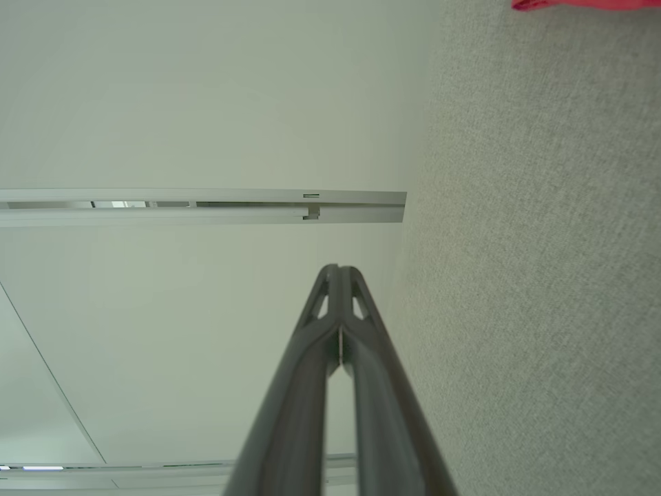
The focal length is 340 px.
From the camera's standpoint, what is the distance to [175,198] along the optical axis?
0.52 m

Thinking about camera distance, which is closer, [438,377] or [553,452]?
[553,452]

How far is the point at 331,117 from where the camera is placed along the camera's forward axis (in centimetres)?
48.9

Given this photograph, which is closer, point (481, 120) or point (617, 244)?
point (617, 244)

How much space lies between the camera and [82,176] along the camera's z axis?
494mm

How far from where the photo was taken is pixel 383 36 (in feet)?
1.63

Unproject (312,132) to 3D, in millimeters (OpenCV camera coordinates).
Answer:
(-26, -168, 495)

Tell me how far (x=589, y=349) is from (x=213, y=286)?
553 millimetres

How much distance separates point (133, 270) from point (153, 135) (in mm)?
235

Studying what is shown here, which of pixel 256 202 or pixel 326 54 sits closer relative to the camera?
pixel 326 54

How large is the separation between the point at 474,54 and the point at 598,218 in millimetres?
171

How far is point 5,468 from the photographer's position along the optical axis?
2.777 ft

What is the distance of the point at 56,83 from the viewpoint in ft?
1.43

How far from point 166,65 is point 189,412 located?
685mm

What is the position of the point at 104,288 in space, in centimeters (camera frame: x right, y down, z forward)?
(-39.4, 7.1, 58.5)

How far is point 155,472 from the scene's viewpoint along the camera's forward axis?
2.701ft

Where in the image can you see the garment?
(626, 4)

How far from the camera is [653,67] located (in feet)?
0.40
